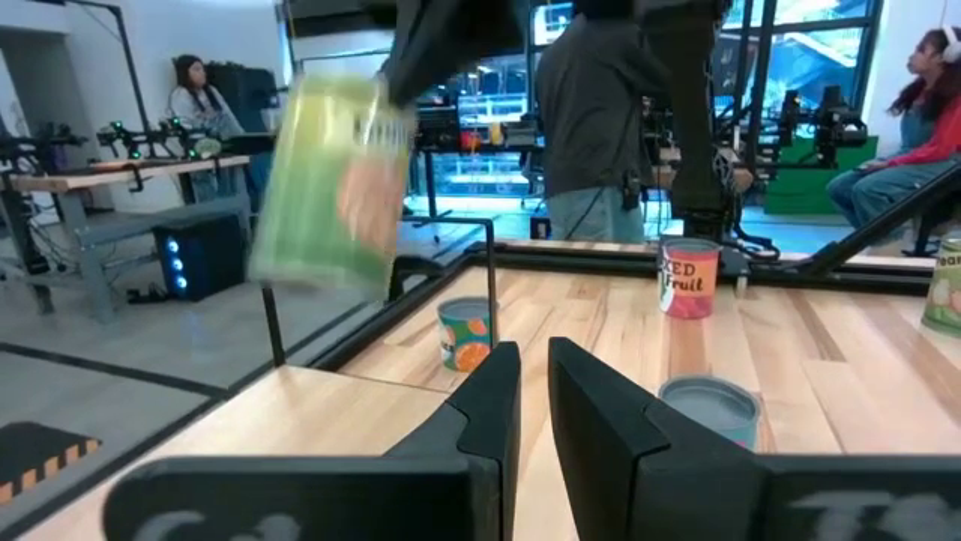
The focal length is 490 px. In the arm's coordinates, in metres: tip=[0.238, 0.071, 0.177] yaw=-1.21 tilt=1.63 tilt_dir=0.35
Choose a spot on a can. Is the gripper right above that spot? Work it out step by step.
Can: at (331, 181)
Where the gripper would land: below the image
Offset right in the image ≈ -0.078 m
Offset up in the image ≈ 0.119 m
Image right, in the arm's axes = (cos(yaw), sin(yaw)) = (cos(-1.21), sin(-1.21)) = (0.353, -0.936)
Image up, in the arm's axes = (-sin(yaw), cos(yaw)) = (0.936, 0.353)
Move = offset right · image right + offset up · image up = -0.078 · (0.353, -0.936) + 0.119 · (0.936, 0.353) = (0.084, 0.115) m
Target = tip + move = (0.238, 0.071) + (0.084, 0.115) = (0.322, 0.186) m
Length of the move = √(0.084² + 0.115²) = 0.142 m
Lined up (within 0.02 m)? 0.142 ≥ 0.02, so no
